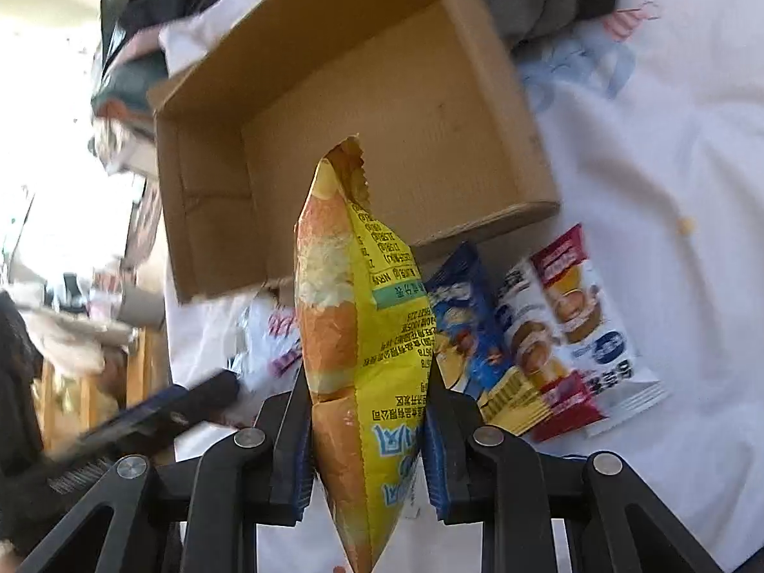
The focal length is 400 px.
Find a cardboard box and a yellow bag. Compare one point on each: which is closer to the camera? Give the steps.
Cardboard box: at (379, 44), depth ≈ 28.5 cm
Yellow bag: at (365, 317), depth ≈ 9.0 cm
Depths: 9.0 < 28.5
Closer: yellow bag
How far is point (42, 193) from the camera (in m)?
2.006
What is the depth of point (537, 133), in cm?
21.0
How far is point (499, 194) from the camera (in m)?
0.240
